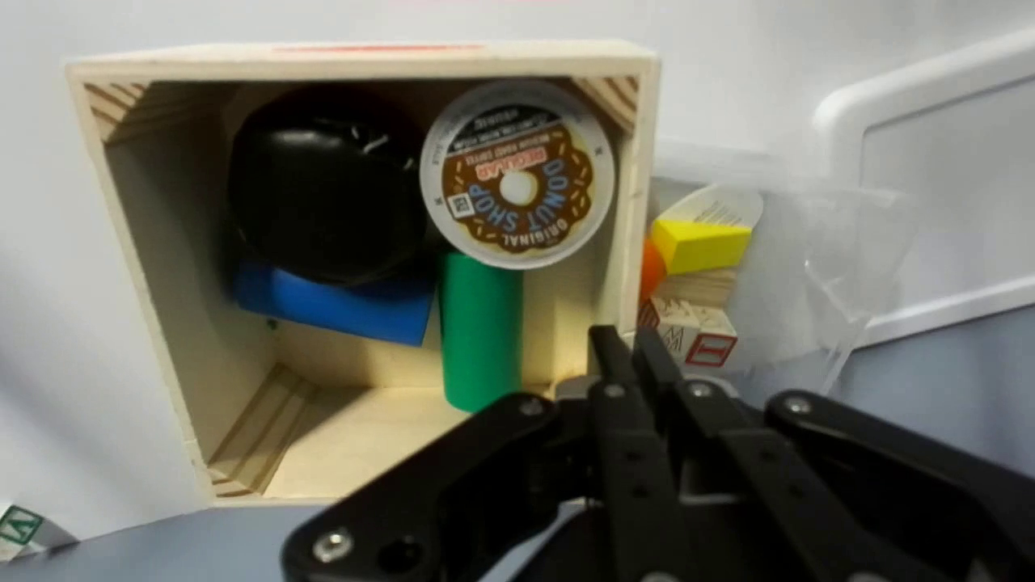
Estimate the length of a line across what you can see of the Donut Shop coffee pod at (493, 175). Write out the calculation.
Actual size ≈ 5.0 cm
Edges: (420, 175), (614, 175)
Size in the image = 614 - 420 = 194 px
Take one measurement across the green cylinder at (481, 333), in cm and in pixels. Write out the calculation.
Actual size ≈ 2.8 cm
Edges: (441, 333), (521, 333)
Size in the image = 521 - 441 = 80 px
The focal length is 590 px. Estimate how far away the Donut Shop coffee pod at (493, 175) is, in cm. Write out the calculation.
Depth = focal length · actual size / size in the image = 590 · 5.0 / 194 = 15.2 cm
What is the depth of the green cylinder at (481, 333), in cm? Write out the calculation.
Depth = focal length · actual size / size in the image = 590 · 2.8 / 80 = 20.6 cm
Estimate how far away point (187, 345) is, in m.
0.174
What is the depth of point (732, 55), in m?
0.337
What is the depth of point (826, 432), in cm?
11.1
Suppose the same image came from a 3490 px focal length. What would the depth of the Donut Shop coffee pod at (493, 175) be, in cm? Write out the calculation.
Depth = focal length · actual size / size in the image = 3490 · 5.0 / 194 = 89.9 cm
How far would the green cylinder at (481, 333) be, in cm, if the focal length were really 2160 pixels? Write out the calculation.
Depth = focal length · actual size / size in the image = 2160 · 2.8 / 80 = 75.6 cm
